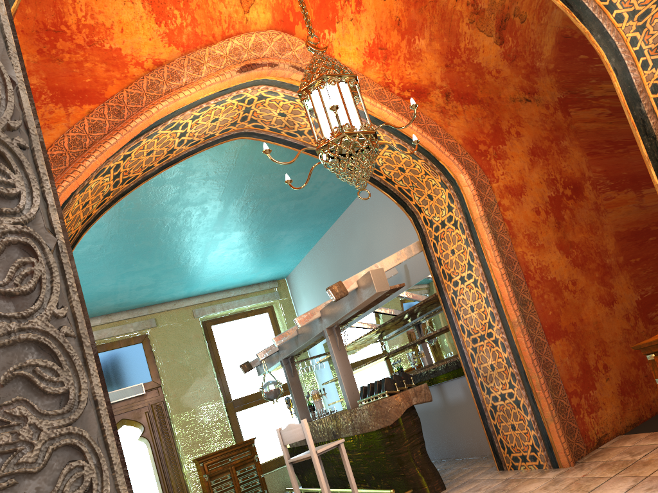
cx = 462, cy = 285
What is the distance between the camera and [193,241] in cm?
838

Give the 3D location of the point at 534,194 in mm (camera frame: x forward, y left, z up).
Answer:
(6328, -837, 1052)

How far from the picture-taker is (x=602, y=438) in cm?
580

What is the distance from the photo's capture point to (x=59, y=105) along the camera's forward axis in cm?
398

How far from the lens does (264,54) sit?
4844 millimetres

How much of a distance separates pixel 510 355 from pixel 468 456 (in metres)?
2.78

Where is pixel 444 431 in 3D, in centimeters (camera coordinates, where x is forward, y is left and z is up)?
(828, 21, -221)

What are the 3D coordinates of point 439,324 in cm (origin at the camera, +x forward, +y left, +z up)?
(770, 30, -55)

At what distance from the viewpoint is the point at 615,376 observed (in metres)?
6.16

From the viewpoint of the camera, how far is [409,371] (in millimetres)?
8663

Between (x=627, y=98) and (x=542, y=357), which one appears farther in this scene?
(x=542, y=357)

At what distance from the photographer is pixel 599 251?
21.8 ft

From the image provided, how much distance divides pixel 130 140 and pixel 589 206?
4872mm

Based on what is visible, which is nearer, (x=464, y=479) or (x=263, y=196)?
(x=464, y=479)

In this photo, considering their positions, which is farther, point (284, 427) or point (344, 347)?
point (284, 427)

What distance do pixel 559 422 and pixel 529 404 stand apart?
367 mm

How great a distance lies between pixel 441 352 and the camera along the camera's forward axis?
25.5ft

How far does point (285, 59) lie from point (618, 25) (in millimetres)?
2919

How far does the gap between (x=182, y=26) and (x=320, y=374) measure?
8.59m

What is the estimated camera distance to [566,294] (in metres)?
6.13

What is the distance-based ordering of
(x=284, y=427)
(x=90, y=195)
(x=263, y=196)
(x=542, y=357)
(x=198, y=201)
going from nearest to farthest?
(x=90, y=195)
(x=542, y=357)
(x=198, y=201)
(x=263, y=196)
(x=284, y=427)

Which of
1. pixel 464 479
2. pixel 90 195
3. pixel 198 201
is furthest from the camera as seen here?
pixel 198 201

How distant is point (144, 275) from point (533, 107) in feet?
22.5
